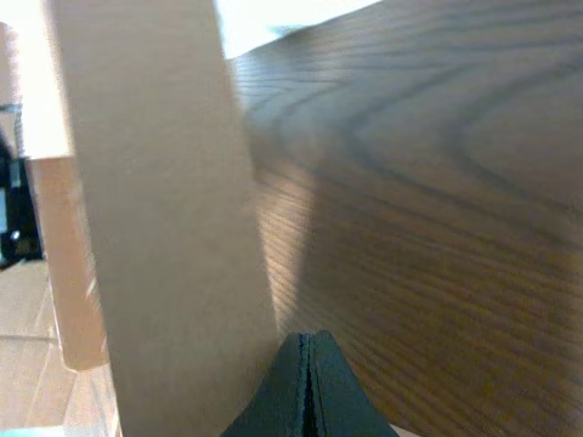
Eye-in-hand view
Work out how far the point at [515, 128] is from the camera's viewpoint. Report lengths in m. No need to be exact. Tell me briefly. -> The point at [515, 128] is at a depth of 0.18 metres.
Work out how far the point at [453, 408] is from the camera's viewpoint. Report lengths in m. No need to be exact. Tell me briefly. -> The point at [453, 408] is at a depth of 0.17 metres.
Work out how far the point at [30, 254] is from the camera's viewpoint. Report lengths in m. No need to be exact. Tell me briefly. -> The point at [30, 254] is at a depth of 0.27 metres.
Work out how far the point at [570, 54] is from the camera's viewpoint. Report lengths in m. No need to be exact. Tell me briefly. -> The point at [570, 54] is at a depth of 0.16 metres.
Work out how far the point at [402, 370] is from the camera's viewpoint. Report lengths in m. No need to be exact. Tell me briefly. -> The point at [402, 370] is at a depth of 0.20 metres.
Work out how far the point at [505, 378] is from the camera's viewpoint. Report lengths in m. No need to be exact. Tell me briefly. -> The point at [505, 378] is at a depth of 0.16 metres.
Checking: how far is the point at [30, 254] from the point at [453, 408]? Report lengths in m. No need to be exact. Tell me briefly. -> Straight-line distance, the point at [30, 254] to the point at [453, 408]: 0.27 metres.
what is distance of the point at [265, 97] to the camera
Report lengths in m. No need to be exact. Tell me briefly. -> Seen from the camera, the point at [265, 97] lies at a depth of 0.40 metres.
